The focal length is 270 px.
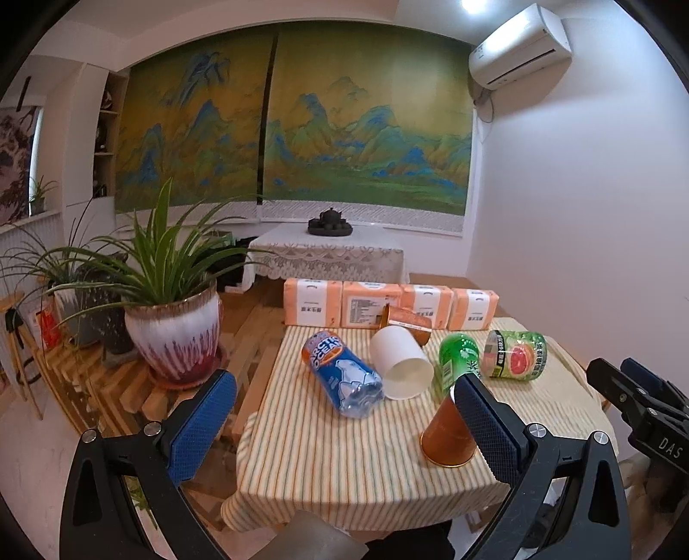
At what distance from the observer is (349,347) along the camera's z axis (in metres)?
0.463

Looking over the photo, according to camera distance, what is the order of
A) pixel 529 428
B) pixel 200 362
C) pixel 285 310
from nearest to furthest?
1. pixel 529 428
2. pixel 200 362
3. pixel 285 310

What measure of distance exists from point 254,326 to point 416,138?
158.5 cm

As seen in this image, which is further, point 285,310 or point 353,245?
point 353,245

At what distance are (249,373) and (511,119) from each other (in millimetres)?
1871

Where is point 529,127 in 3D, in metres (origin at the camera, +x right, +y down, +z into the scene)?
(1.038, -0.937, 1.011)

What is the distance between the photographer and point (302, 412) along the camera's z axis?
1.022 feet

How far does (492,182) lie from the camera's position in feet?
4.945

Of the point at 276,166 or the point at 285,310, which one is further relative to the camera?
the point at 276,166

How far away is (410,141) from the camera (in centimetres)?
158.5

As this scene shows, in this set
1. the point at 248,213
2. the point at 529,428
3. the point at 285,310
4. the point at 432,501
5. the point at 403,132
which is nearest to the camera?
the point at 529,428

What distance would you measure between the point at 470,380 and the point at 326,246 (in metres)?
1.099

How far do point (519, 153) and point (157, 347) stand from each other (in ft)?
5.848

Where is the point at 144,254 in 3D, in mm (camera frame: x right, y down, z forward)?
(-272, -52, 279)

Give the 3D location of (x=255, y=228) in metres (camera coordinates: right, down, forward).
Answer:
(-0.645, -0.464, 1.782)

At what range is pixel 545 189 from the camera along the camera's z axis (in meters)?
0.995

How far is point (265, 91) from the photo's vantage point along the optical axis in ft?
4.591

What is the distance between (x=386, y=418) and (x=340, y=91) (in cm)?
190.6

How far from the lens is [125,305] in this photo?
26.3cm

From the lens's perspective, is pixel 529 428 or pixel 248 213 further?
pixel 248 213

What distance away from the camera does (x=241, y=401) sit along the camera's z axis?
34.3cm

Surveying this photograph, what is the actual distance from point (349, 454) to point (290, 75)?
206.5 cm

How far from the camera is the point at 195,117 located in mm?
1423
